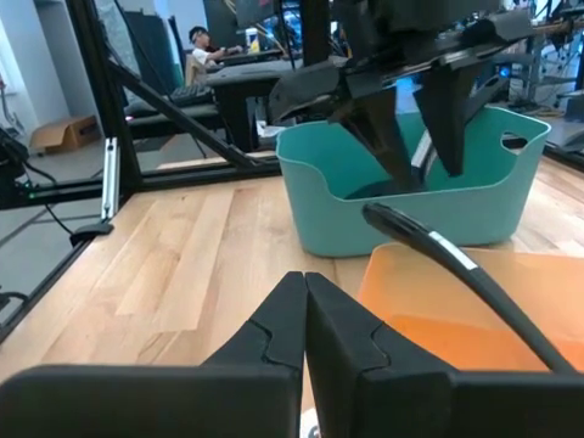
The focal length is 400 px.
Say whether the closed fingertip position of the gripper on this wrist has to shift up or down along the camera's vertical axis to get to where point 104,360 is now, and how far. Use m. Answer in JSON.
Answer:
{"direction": "down", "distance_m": 0.103}

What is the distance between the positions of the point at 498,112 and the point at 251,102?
2.524 ft

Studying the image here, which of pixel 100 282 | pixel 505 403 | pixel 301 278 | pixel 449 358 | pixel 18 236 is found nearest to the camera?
pixel 505 403

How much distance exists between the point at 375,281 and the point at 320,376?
24.7 centimetres

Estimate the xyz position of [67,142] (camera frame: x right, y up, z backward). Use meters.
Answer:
(-2.399, 0.812, -4.078)

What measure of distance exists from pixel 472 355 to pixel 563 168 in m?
0.450

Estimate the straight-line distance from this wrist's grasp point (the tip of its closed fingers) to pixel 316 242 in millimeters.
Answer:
326

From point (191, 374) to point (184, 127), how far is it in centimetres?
71.0

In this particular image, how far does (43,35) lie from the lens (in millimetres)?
4337

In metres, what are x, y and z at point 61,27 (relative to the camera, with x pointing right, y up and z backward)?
(-2.681, 2.229, -4.427)

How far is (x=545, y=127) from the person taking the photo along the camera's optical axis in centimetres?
39.9

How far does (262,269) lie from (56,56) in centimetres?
527.1

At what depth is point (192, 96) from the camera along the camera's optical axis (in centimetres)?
120.1

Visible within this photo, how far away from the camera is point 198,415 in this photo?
3.4 centimetres

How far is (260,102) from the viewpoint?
1.142 metres

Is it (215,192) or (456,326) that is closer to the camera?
(456,326)

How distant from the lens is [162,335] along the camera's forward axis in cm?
35.5

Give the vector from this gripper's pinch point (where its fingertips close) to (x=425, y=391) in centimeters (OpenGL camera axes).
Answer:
(0.9, 0.1, 6.8)

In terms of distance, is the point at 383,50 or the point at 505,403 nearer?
the point at 505,403

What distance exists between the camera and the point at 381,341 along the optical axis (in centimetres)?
6.9

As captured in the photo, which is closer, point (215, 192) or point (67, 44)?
point (215, 192)

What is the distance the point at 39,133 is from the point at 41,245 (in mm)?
2149

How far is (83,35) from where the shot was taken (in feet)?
2.002

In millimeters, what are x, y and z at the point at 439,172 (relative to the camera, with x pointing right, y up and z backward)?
(197, 62, -538)

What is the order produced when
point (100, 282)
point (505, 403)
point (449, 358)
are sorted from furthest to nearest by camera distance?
point (100, 282) > point (449, 358) > point (505, 403)

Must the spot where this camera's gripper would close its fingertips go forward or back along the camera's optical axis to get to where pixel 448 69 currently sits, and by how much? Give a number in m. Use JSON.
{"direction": "forward", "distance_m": 0.162}

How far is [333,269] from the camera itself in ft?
1.391
